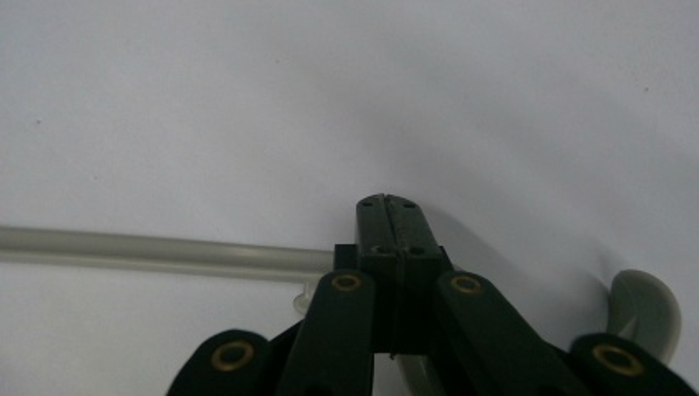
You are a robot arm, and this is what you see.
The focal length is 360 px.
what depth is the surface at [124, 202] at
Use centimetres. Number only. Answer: 12.0
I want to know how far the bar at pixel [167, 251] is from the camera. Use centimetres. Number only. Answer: 11.6
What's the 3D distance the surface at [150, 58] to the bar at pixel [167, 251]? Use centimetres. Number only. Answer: 7.2
